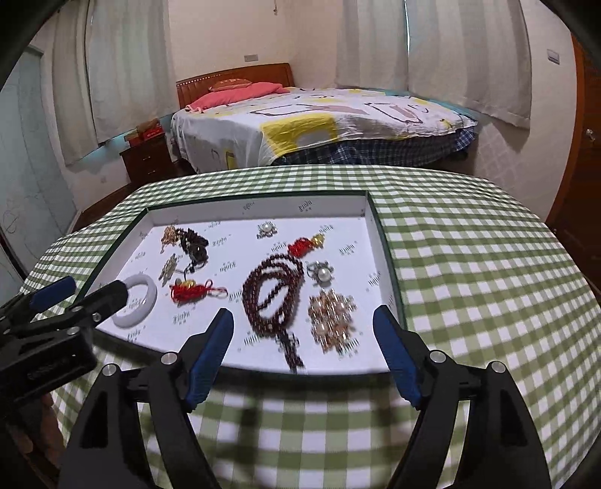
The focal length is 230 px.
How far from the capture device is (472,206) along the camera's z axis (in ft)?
0.964

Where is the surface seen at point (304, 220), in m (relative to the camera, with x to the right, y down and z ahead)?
(0.000, -0.039, 0.284)

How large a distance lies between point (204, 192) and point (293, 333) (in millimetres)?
369

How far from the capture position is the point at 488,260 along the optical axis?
20.9cm

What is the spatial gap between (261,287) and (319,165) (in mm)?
347

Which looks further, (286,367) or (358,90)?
(358,90)

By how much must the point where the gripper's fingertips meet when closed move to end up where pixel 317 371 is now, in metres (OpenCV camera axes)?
(0.008, 0.047, 0.019)

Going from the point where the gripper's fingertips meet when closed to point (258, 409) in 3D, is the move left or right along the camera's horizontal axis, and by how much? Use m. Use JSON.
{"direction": "left", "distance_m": 0.032}

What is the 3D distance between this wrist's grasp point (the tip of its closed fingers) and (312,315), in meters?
0.052

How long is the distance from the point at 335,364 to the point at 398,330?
80 mm

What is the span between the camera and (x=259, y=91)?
171.5cm

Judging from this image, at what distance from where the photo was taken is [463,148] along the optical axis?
3.315ft

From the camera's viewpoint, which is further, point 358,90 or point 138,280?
point 358,90

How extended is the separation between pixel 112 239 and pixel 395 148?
0.879 metres

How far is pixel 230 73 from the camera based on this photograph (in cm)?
184.9

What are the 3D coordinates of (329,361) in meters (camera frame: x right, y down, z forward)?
(0.018, 0.078, 0.153)

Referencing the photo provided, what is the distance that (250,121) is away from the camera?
533 millimetres

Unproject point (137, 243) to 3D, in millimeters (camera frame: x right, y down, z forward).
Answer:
(-248, -13, 278)

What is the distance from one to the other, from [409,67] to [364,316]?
1850mm

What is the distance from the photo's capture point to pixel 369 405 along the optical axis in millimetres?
126

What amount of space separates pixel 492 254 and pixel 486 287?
0.215 feet

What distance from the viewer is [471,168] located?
4.034 feet

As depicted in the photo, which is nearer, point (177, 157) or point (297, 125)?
point (297, 125)

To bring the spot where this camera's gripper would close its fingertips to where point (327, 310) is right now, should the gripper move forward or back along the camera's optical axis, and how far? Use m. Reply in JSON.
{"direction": "forward", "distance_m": 0.042}

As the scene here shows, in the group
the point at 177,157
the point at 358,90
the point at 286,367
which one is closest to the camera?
the point at 286,367

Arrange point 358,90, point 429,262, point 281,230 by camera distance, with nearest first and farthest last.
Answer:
1. point 429,262
2. point 281,230
3. point 358,90

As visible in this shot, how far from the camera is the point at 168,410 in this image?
0.153 feet
